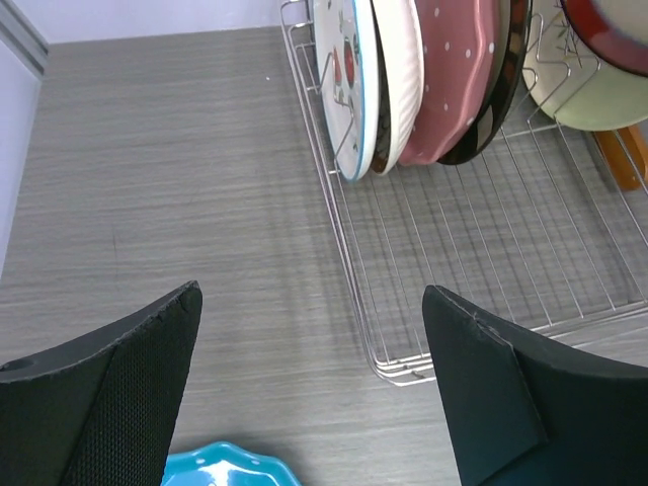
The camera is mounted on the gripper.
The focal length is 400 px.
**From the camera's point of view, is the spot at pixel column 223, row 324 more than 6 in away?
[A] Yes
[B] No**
A

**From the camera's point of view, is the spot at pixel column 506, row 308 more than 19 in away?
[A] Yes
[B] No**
B

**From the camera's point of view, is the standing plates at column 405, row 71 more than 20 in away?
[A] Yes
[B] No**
B

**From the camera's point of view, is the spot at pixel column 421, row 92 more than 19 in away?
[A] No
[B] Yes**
A

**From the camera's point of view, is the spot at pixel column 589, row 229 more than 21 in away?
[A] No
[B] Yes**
A

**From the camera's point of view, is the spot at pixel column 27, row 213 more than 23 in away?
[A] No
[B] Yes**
A

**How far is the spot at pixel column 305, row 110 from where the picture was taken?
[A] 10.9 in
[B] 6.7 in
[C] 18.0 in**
C

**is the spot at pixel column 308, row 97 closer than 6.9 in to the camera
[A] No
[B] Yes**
A

